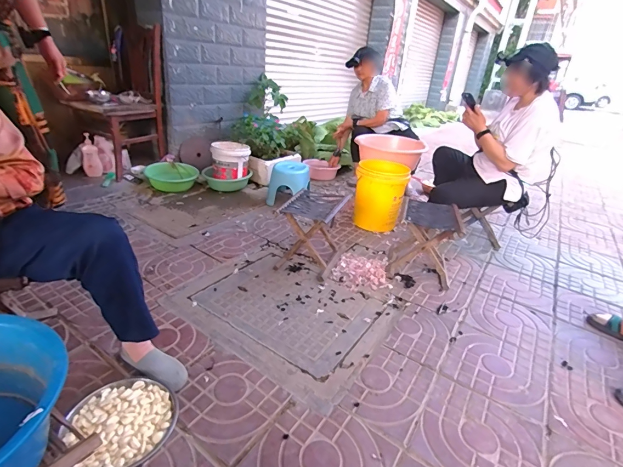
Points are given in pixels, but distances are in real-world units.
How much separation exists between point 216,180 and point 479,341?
1767 millimetres

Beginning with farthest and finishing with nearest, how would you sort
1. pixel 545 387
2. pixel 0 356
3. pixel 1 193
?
pixel 545 387, pixel 1 193, pixel 0 356

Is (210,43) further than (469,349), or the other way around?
(210,43)

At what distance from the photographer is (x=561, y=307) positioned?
1521 millimetres

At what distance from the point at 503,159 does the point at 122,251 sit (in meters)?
1.745

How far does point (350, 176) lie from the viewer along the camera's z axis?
290.1 centimetres

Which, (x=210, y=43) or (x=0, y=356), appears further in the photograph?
(x=210, y=43)

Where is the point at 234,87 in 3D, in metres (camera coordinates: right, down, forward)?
(-0.596, -1.138, 2.683)

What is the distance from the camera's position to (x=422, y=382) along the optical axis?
3.566 ft

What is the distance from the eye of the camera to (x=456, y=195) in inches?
72.22

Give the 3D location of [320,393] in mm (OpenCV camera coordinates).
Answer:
(25, 471, 1010)

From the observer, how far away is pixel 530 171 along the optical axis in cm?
177.8

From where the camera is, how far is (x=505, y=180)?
1.790 m

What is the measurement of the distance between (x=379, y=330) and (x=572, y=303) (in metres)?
0.973

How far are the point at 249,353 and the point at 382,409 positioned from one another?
0.441 m

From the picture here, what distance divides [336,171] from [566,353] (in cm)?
194.8

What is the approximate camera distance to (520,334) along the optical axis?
1.338 m

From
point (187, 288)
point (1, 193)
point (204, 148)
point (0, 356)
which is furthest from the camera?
point (204, 148)

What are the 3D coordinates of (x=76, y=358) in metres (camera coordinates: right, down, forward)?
(-0.702, 0.374, 1.028)

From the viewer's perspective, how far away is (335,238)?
6.235ft

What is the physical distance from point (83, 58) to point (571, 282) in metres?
3.168

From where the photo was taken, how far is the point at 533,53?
1.598 metres

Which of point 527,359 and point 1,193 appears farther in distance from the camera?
point 527,359
